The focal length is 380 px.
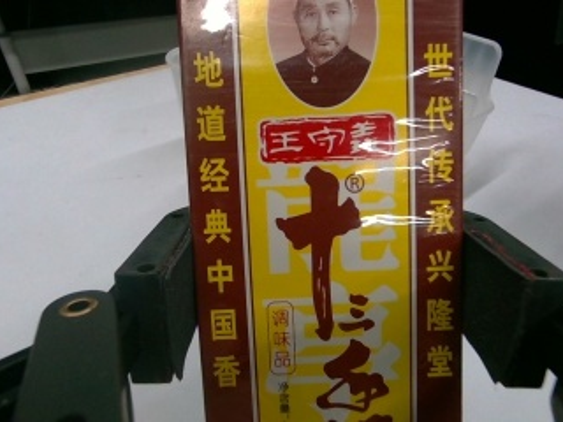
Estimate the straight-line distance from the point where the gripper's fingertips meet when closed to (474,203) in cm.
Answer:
23.2

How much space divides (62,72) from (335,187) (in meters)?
1.89

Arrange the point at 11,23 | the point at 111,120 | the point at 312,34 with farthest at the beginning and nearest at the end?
the point at 11,23 → the point at 111,120 → the point at 312,34

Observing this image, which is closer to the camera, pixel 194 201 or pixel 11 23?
pixel 194 201

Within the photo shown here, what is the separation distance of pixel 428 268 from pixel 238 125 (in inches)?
1.84

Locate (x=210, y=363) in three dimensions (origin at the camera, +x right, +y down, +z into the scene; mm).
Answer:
(-15, 31, 78)

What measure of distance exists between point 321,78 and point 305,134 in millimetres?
11

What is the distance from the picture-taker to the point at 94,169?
0.996ft

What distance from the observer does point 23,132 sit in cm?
33.9

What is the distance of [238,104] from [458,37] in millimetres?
43

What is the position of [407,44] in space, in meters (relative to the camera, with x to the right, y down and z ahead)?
(0.024, -0.031, 0.071)

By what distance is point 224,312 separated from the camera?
77 millimetres

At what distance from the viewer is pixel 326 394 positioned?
7.9 centimetres

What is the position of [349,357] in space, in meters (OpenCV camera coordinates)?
(0.014, 0.030, 0.078)

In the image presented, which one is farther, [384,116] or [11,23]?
[11,23]

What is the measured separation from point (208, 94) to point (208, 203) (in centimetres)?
2.1

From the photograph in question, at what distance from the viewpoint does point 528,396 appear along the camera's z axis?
7.25 inches

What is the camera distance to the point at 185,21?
71 millimetres

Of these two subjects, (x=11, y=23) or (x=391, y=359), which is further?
(x=11, y=23)

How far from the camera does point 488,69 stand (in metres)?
0.31

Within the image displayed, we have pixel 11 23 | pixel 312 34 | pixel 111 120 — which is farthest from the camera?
pixel 11 23

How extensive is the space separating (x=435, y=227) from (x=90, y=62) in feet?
6.19

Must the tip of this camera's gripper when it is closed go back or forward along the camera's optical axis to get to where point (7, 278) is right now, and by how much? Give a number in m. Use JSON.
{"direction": "forward", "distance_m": 0.108}

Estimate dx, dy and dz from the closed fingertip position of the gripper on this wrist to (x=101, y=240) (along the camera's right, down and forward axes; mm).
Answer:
(-127, 11, 134)

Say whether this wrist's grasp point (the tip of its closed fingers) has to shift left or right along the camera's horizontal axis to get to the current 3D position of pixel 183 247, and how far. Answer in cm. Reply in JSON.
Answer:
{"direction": "left", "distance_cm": 3.0}

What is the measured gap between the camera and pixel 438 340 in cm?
7.8

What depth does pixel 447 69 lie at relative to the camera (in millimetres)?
72
